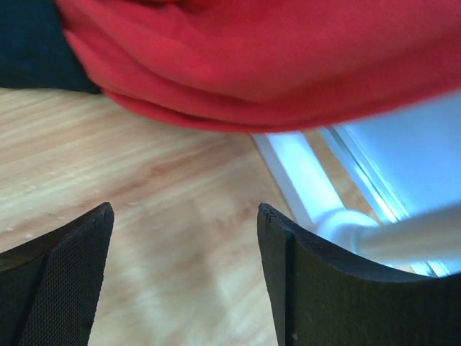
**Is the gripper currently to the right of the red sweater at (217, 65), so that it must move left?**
No

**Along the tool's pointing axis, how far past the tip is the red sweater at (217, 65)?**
Something like 1.2 in.

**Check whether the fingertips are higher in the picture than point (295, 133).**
No.

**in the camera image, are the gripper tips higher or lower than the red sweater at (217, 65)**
The gripper tips are lower in the camera image.

